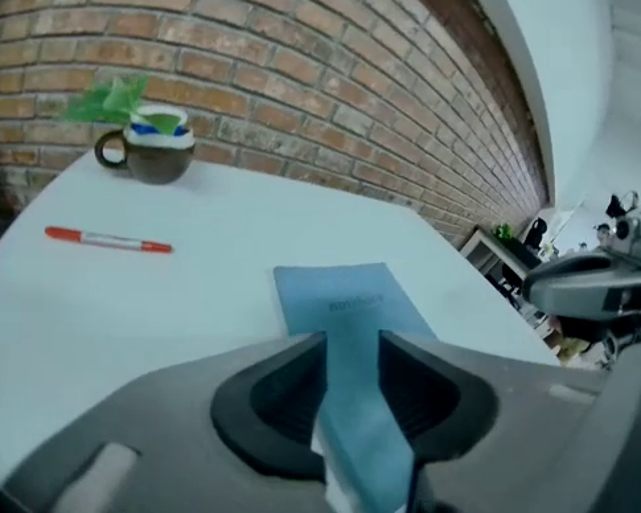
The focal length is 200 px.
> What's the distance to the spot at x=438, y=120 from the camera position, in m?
It's 0.494 m away.
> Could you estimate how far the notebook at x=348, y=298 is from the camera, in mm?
I'd say 206 mm.
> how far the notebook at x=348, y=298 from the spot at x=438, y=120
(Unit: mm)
Straight line: 667 mm.
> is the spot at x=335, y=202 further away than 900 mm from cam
No.
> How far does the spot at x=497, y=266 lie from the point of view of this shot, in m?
The camera is 1.972 m from the spot at x=497, y=266.
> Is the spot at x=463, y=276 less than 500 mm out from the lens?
Yes.
